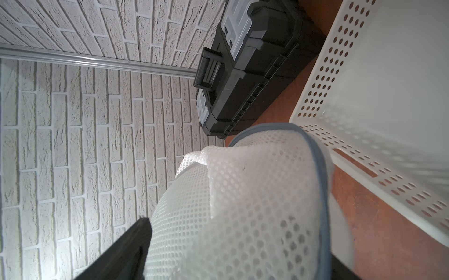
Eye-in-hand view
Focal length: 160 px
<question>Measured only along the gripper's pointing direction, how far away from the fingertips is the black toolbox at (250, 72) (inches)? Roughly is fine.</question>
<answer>13</answer>
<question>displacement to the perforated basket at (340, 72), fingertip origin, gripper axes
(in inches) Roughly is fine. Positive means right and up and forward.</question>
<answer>[10, 2, 11]</answer>
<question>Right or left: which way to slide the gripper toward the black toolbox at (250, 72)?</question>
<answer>right</answer>
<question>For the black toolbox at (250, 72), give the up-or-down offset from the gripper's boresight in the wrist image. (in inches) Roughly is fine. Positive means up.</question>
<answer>2</answer>
